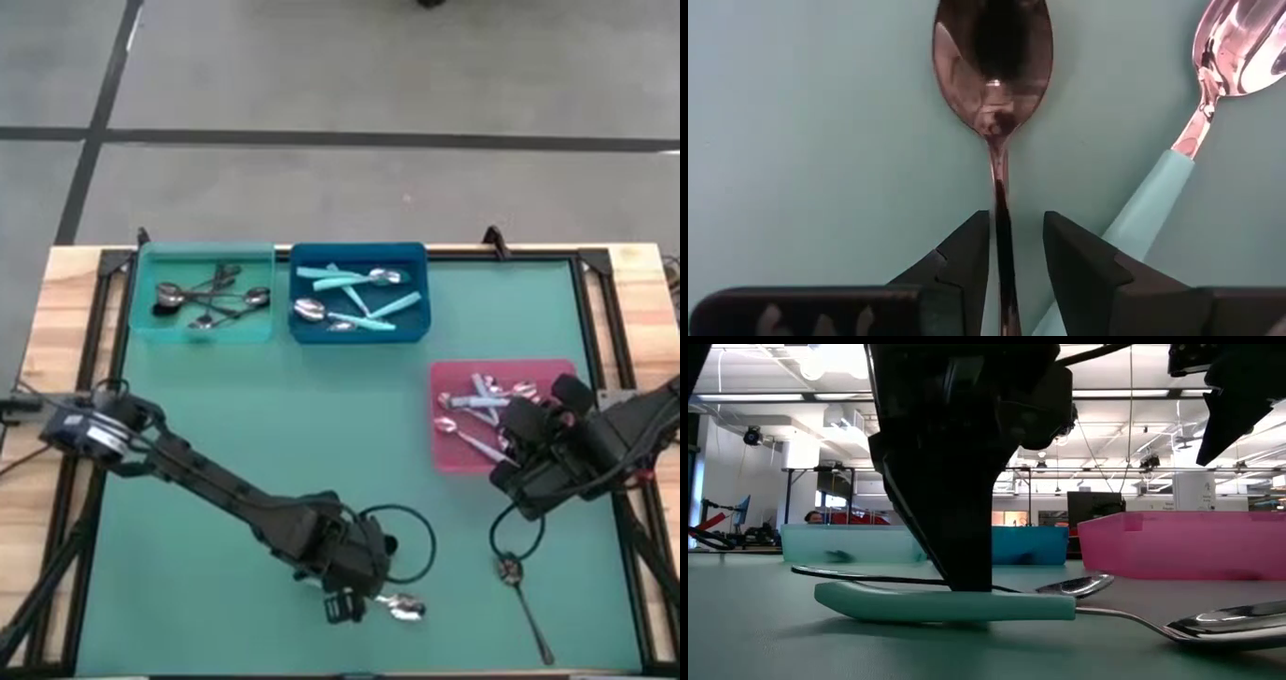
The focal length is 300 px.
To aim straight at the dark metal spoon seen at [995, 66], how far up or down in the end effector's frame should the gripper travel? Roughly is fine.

5 cm up.

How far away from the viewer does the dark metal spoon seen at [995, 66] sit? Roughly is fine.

Approx. 10 cm.

